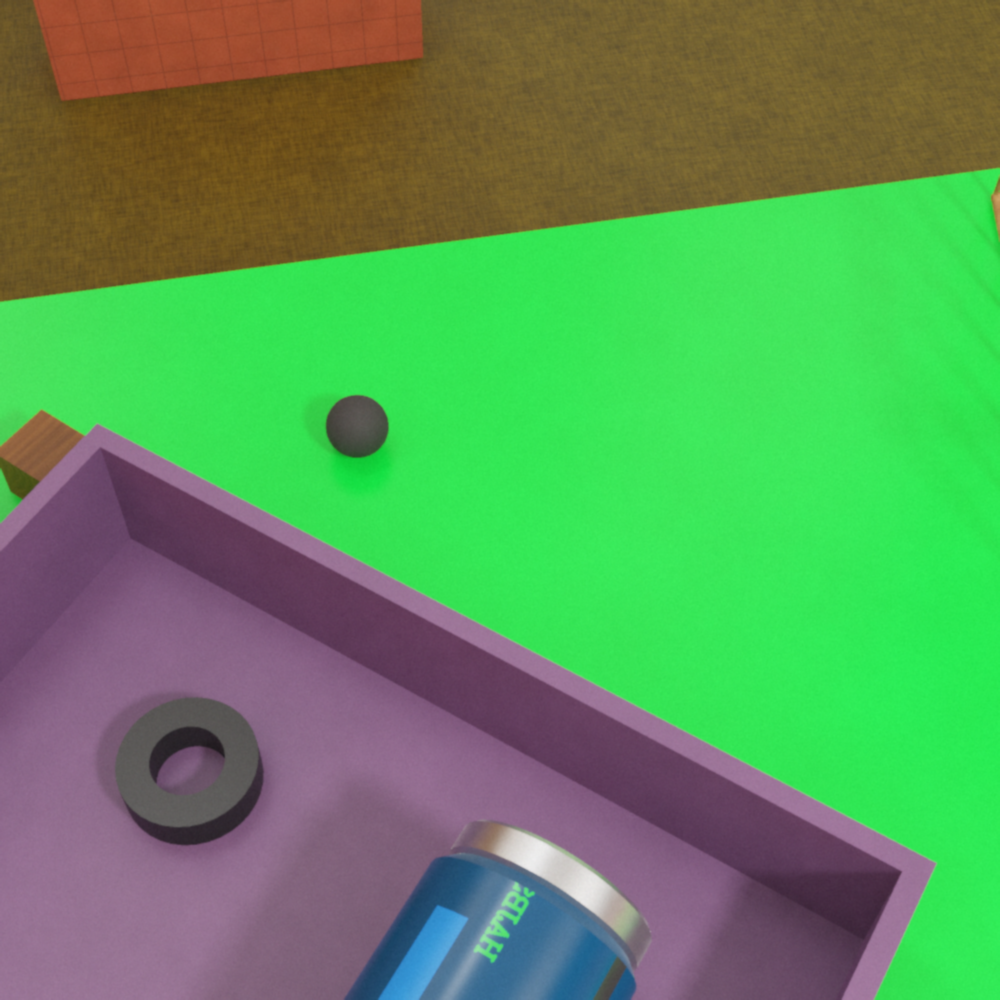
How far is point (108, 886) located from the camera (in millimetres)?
644

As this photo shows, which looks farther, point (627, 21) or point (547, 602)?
point (627, 21)

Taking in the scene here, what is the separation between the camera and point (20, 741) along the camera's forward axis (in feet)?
2.24

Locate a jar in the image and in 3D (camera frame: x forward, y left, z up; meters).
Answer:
[508,927], at (0.525, -0.003, -0.145)

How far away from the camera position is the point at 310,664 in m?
0.71

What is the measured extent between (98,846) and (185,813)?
4.4 cm

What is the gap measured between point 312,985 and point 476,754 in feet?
0.40

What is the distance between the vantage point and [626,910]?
544mm

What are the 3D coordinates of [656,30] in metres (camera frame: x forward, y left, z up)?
(2.307, -0.233, 0.698)

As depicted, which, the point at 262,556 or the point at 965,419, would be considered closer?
the point at 262,556

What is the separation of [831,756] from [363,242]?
1.47m

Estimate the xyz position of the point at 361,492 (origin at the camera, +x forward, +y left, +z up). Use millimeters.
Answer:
(766, 68, 4)

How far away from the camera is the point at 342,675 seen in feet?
2.30

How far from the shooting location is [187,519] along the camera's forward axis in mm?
693

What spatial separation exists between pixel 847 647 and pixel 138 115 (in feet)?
5.67

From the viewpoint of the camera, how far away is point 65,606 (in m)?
0.72

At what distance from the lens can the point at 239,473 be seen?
2.532 ft

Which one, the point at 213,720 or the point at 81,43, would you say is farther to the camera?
the point at 81,43
